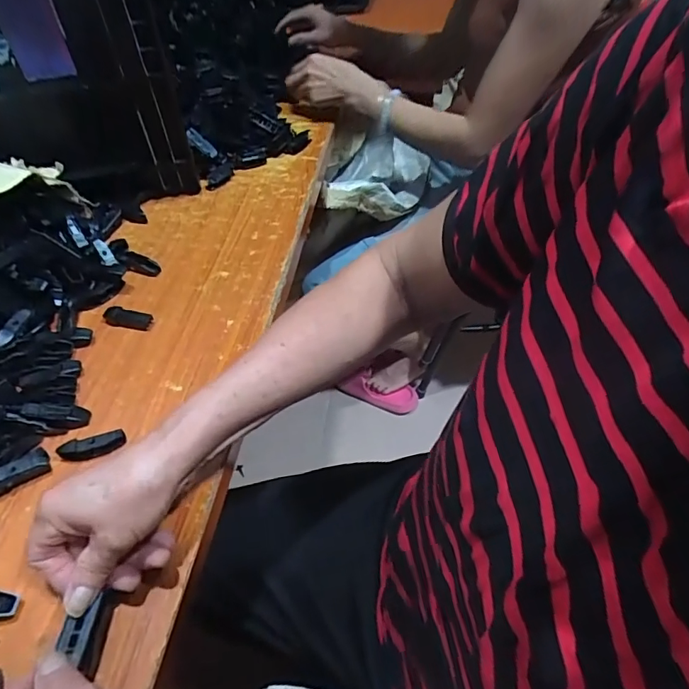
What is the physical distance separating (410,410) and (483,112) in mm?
658

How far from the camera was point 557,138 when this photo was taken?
242 millimetres

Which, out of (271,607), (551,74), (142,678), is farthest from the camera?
(551,74)

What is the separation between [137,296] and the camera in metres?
0.535

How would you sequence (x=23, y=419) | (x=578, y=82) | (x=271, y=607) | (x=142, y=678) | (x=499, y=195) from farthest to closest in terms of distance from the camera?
(x=271, y=607) → (x=23, y=419) → (x=142, y=678) → (x=499, y=195) → (x=578, y=82)

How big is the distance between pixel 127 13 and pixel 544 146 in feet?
1.501

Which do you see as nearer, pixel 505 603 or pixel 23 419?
pixel 505 603

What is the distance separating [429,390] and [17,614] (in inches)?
35.67

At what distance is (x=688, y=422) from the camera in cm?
18.2

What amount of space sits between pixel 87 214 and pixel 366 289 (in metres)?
0.415

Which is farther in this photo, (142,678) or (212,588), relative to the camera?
(212,588)

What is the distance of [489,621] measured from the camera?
0.810ft

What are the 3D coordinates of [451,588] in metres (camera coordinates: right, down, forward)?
(0.064, 0.146, 0.289)

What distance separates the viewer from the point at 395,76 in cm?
89.5

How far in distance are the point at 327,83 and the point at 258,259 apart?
0.333 m

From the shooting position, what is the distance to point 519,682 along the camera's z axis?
0.217 m

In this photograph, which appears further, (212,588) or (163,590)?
(212,588)

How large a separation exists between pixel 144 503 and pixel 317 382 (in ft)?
0.477

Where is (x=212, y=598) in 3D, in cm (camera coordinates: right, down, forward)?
(-13.5, 25.9, 49.2)

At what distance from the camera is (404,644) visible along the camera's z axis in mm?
373

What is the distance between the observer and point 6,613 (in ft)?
1.097

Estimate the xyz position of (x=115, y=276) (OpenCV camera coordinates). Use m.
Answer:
(-0.252, -0.075, 0.532)

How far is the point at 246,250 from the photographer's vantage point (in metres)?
0.574
